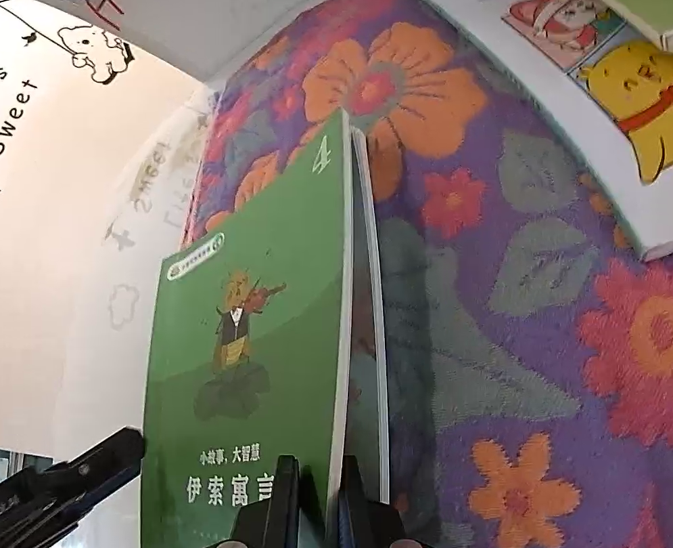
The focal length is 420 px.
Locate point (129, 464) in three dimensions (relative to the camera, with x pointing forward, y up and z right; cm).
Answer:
(17.7, -9.3, -10.6)

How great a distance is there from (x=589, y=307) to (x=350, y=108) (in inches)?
6.06

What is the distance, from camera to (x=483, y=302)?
120 mm

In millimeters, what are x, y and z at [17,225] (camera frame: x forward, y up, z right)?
(1155, 238, -1099)

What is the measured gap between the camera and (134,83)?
1.688 meters

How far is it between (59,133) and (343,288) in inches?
69.06

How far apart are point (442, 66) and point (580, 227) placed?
0.351 ft

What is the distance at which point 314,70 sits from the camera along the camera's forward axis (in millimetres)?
244

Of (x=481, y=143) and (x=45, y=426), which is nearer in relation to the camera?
(x=481, y=143)

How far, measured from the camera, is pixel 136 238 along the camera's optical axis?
414 mm

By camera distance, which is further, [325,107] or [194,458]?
[325,107]

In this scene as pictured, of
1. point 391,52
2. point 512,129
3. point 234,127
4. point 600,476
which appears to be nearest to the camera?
point 600,476

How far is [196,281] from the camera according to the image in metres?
0.220

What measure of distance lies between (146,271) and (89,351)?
0.149 m

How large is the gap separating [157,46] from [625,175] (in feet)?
1.602

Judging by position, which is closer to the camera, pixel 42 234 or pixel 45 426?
pixel 45 426

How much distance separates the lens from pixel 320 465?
0.371 ft

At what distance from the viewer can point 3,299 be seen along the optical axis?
3.459 feet

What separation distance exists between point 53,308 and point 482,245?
4.766ft

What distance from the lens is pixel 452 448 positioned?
107 millimetres

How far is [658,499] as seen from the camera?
0.067m

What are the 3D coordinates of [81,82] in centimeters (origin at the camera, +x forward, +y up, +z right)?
(147.9, 92.8, -109.0)

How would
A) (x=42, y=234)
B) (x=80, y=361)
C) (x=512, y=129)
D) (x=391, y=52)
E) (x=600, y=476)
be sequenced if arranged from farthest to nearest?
(x=42, y=234) → (x=80, y=361) → (x=391, y=52) → (x=512, y=129) → (x=600, y=476)
